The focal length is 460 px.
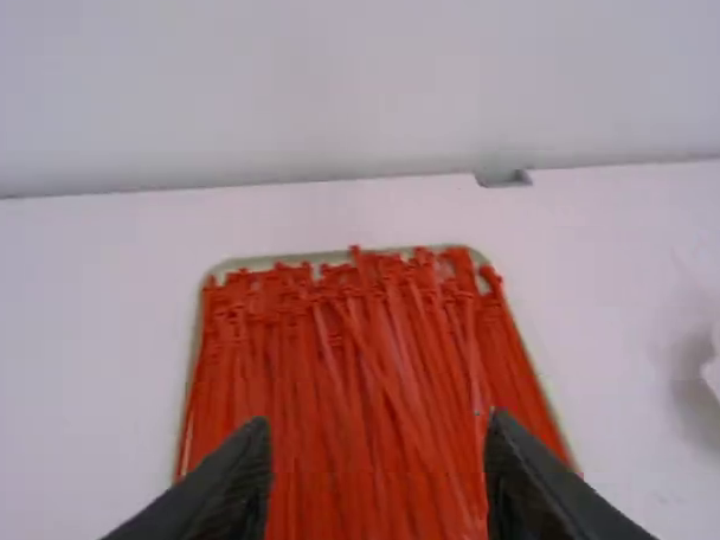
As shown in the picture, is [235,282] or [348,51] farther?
[348,51]

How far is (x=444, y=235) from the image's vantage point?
47.3 cm

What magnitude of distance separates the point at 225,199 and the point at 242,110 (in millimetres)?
95

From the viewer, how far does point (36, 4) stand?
15.73 inches

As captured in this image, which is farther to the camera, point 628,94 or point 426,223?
point 628,94

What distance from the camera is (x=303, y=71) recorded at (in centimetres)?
46.8

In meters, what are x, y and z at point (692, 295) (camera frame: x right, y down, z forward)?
(0.313, 0.024, 0.422)

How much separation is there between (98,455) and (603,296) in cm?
42.5

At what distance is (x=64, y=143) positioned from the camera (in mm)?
487

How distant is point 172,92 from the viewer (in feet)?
1.526

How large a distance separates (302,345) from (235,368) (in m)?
0.052

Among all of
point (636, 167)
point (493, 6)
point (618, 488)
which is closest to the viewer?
point (618, 488)

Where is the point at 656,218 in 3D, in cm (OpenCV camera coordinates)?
(33.2, -5.8, 50.2)

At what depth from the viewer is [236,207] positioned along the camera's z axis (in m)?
0.495

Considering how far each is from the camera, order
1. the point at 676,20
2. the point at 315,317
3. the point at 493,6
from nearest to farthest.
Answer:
the point at 315,317 → the point at 493,6 → the point at 676,20

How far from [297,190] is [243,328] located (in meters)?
0.205

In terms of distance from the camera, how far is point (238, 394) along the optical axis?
328mm

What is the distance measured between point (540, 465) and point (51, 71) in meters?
0.531

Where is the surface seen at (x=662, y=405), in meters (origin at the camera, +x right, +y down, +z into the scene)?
(0.232, 0.104, 0.343)

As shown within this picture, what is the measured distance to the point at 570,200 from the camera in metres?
0.520

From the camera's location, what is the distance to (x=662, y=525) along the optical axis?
28.5 cm

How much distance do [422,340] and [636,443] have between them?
169 mm

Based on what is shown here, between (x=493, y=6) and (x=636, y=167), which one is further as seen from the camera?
(x=636, y=167)
